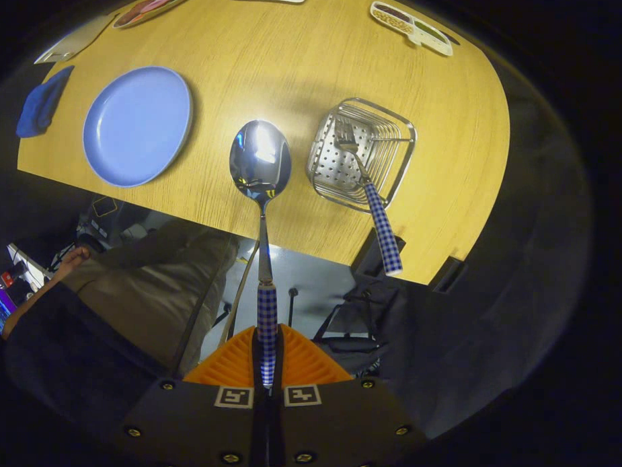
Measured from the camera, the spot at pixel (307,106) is 0.23 m away.
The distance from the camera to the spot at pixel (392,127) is 0.25 m.
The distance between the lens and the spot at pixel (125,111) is 0.19 m.
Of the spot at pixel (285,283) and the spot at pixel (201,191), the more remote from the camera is the spot at pixel (285,283).
